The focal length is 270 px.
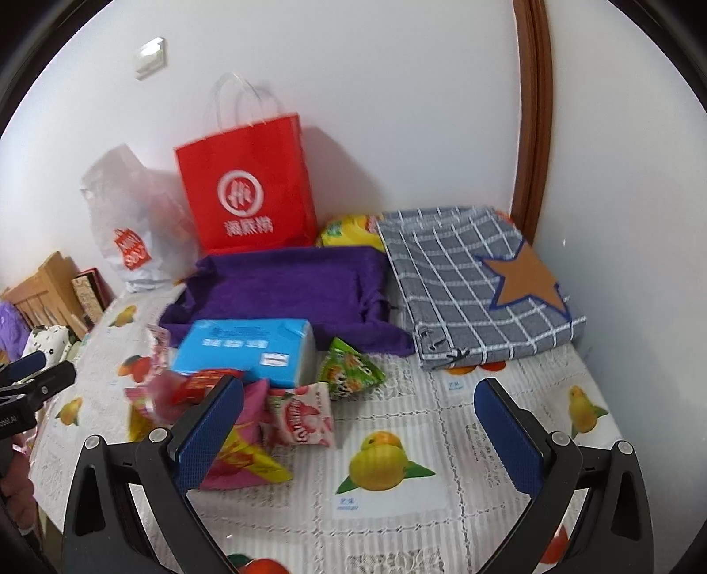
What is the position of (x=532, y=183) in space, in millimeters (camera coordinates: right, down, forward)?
(382, -257, 468)

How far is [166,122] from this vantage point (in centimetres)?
38.1

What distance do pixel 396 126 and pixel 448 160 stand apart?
0.13 m

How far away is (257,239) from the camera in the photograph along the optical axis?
0.47m

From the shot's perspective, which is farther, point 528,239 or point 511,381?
point 528,239

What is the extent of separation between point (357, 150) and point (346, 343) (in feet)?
1.25

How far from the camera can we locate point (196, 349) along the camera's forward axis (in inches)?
10.32

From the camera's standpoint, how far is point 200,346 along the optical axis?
0.27 metres

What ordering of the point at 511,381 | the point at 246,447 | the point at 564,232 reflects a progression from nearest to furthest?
the point at 246,447 < the point at 511,381 < the point at 564,232

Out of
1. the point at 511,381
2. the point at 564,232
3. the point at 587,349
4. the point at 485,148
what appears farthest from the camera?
the point at 485,148

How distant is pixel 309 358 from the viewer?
0.29 metres

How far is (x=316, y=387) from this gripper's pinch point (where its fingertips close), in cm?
12.4

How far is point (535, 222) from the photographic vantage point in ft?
1.68

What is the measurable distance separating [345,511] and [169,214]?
1.862ft

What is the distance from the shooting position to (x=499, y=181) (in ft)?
1.69

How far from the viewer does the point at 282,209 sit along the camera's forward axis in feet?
1.43

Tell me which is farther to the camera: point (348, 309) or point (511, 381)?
point (348, 309)

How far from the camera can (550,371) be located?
0.27 metres

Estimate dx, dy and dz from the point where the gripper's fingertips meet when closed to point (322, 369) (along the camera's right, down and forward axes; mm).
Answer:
(-34, 27, 116)

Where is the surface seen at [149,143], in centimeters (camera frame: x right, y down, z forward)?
(-47.6, -35.7, 40.2)

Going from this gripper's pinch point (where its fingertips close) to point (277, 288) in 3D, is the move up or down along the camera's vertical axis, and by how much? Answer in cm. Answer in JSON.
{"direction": "up", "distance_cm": 5.6}

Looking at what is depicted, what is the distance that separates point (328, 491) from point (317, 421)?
6.9 cm

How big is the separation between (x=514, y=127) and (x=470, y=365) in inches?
20.24

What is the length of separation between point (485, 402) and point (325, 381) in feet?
0.58

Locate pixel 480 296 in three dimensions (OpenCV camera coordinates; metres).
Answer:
(0.174, -0.005, 0.363)

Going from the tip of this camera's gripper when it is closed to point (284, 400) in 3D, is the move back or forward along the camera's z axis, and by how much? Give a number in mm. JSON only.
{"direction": "forward", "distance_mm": 101}

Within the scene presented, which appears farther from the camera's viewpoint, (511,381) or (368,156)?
(368,156)
